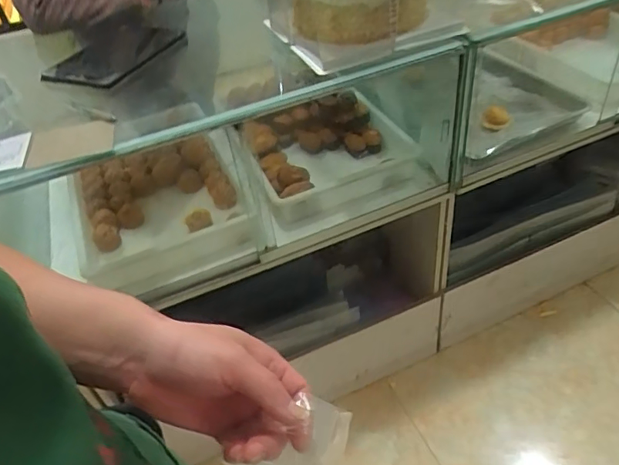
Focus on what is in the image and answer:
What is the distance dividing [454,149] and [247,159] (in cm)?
45.9

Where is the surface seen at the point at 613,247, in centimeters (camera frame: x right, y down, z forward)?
(102.1, 4.9, 169.5)

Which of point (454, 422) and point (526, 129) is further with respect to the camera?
point (454, 422)

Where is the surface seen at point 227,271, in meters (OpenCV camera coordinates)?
(-0.174, 0.082, 1.092)

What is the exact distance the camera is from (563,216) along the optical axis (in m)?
1.531

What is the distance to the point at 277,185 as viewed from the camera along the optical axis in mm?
1212

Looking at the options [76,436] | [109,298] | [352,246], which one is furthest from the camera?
[352,246]

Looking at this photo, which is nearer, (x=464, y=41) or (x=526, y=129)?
(x=464, y=41)

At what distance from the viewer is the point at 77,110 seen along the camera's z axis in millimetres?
901

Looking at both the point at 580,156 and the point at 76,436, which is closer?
the point at 76,436

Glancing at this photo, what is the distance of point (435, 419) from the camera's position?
4.844 ft

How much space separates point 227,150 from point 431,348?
893 millimetres

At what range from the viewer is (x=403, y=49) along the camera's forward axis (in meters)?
0.932

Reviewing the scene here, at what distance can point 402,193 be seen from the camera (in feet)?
3.880

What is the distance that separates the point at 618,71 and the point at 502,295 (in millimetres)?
698

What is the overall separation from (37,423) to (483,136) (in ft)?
4.199

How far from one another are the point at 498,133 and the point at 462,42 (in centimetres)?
45.3

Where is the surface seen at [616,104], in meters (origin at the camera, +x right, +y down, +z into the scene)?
(0.796, -0.332, 1.307)

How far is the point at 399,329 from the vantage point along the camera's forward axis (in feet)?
4.832

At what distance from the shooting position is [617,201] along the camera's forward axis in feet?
5.086

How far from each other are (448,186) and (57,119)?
2.646 feet

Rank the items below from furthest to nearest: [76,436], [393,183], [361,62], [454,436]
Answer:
1. [454,436]
2. [393,183]
3. [361,62]
4. [76,436]

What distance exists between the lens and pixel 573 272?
1657 mm
